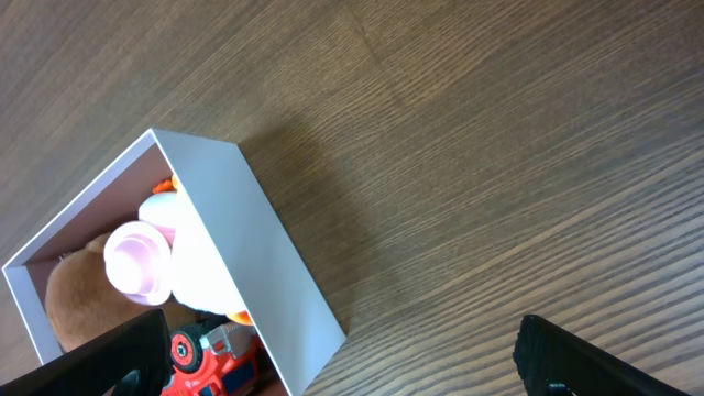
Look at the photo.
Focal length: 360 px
**Question:** How far must the jaws travel forward to reach the level of the pink hat-shaped toy at 138,251?
[a] 77 mm [b] 153 mm
**Answer:** b

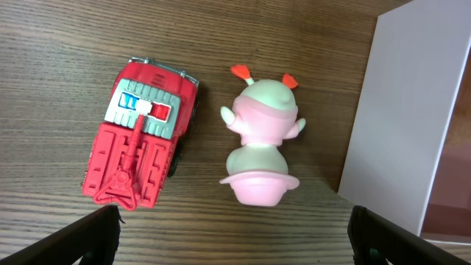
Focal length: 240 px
**Question:** How far must the jaws travel forward to reach the level of the red car?
[a] 234 mm [b] 55 mm [c] 482 mm [d] 113 mm
**Answer:** b

